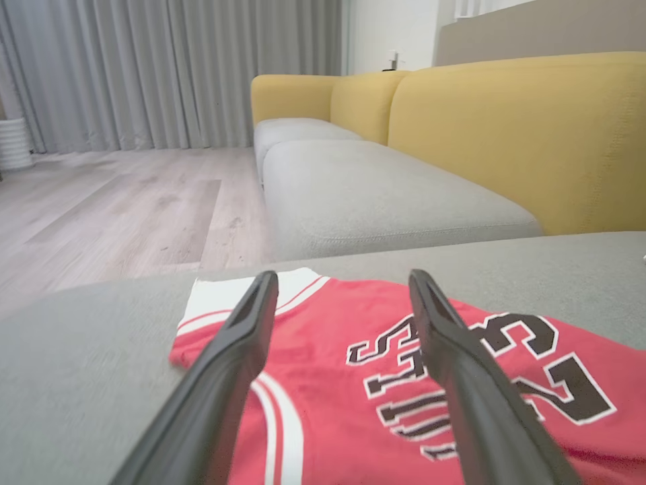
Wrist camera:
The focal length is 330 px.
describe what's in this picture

A gripper is over a red garment with white trim and black lettering on a grey sofa seat, with a yellow sofa back, pale wood floor and grey curtains behind.

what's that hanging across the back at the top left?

Grey curtains

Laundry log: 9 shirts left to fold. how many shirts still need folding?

There are 9 shirts left to fold.

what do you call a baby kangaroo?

A joey

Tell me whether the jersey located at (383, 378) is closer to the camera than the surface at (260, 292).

No

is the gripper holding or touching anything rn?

The gripper's fingers are open over a piece of red clothing, with no clear grip on it.

